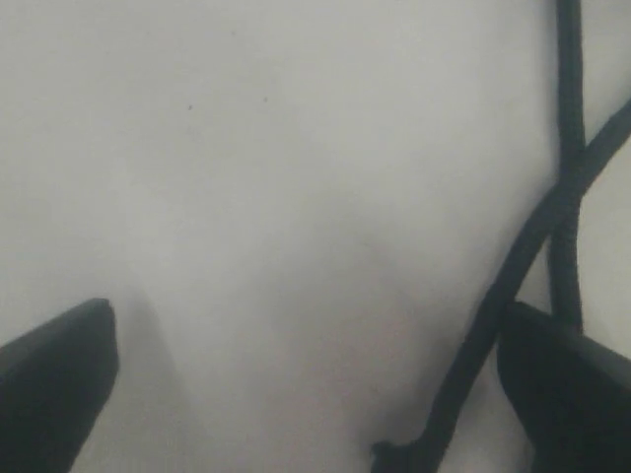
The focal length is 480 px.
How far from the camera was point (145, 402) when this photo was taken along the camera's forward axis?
0.134 meters

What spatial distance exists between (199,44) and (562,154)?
4.44 inches

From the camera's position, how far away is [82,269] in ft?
0.464

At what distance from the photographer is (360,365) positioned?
0.435 feet

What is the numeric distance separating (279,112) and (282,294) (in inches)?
2.14

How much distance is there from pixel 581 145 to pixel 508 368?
6.7 centimetres

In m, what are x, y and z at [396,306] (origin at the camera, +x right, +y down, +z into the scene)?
(0.023, 0.026, 0.135)

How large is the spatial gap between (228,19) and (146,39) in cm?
2.6

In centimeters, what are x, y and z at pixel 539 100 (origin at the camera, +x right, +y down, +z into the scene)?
(6.6, -3.3, 14.3)

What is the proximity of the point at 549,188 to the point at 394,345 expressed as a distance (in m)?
0.062

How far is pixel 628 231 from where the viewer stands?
0.134 m

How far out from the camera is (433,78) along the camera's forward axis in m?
0.146

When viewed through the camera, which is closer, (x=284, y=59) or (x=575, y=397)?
(x=575, y=397)

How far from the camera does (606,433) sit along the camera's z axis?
82 millimetres

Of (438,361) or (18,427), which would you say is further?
(438,361)

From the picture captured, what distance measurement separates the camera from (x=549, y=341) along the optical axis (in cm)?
9.9

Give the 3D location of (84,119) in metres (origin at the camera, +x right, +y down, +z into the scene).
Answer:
(-0.070, -0.029, 0.150)

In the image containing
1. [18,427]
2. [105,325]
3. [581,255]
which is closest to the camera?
[18,427]

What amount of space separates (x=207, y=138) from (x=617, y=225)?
0.391 ft

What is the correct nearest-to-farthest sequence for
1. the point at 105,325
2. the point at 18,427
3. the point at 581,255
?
1. the point at 18,427
2. the point at 105,325
3. the point at 581,255

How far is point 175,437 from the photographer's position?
5.21 inches

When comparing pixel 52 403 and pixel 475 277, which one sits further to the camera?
pixel 475 277

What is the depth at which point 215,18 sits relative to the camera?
153 millimetres
